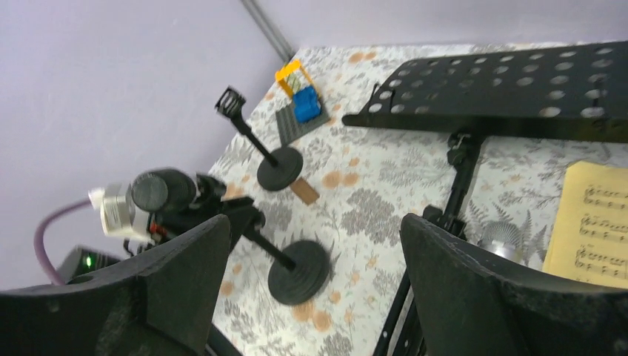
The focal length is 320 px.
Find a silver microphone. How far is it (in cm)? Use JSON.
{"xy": [502, 237], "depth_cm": 37.6}
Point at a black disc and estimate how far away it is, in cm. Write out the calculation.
Location: (295, 285)
Edges: (278, 301), (320, 245)
Apparent size = sqrt((320 - 278)^2 + (301 - 245)^2) = 70 px
True size: about 11.2 cm
Distance = focal length * true size / apparent size = 320 * 11.2 / 70 = 51.2 cm
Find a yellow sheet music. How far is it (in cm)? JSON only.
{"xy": [587, 251], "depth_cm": 36.7}
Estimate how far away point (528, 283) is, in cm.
6.8
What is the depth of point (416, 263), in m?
0.127
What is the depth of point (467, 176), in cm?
44.7
